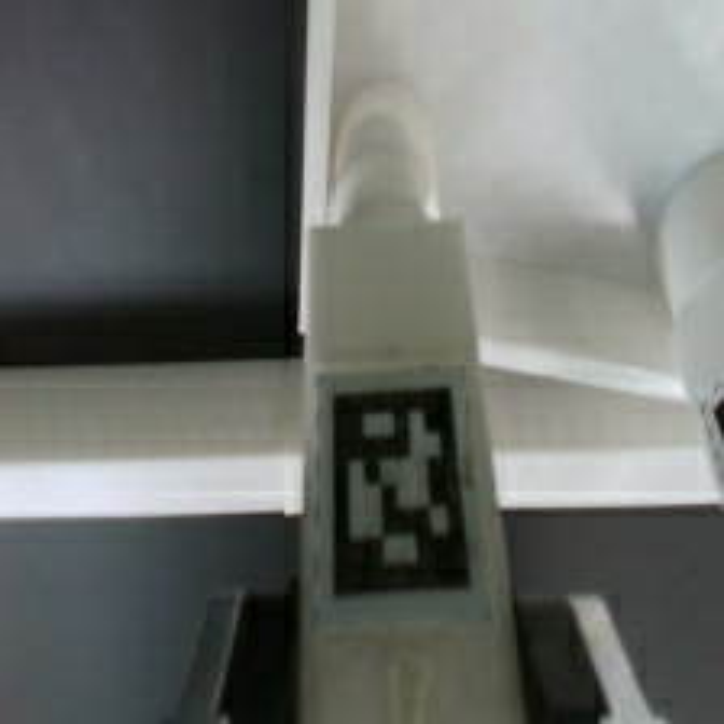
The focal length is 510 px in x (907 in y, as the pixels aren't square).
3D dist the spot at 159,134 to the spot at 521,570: 21.8 centimeters.
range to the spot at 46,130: 17.3 centimeters.
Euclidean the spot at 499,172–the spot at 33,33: 15.1 centimeters.
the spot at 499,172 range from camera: 17.4 centimeters.
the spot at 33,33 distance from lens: 15.9 centimeters.
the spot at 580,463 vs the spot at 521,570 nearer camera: The spot at 580,463.
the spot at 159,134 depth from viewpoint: 17.3 centimeters.
